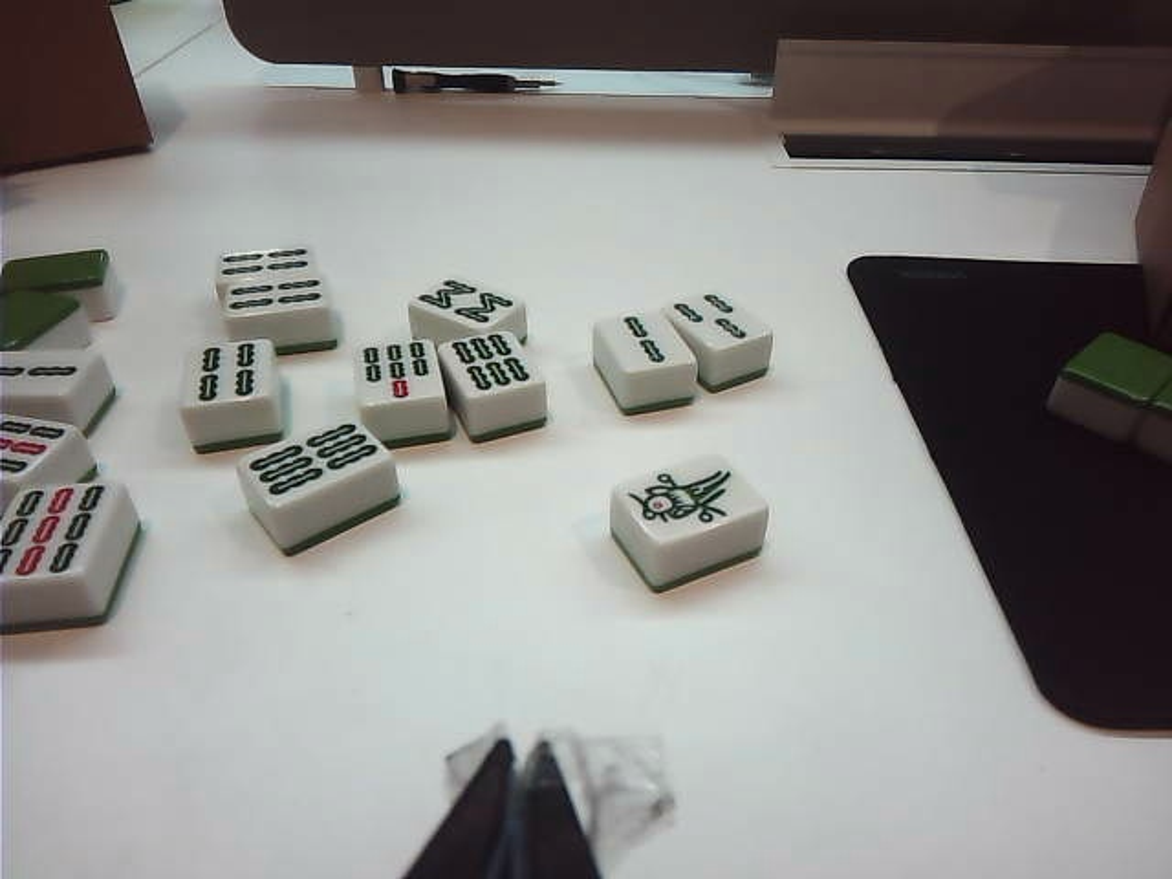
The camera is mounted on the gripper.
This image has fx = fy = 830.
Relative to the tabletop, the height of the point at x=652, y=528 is 21 mm.
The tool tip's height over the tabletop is 116 mm.
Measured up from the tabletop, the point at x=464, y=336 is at 17 mm.
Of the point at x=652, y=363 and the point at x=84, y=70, the point at x=652, y=363 is lower.
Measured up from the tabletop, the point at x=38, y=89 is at 49 mm.
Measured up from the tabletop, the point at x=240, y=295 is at 21 mm.
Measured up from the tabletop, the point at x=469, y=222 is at 0 mm.
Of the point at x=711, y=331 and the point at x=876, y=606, the point at x=876, y=606 is lower.
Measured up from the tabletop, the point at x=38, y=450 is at 23 mm.
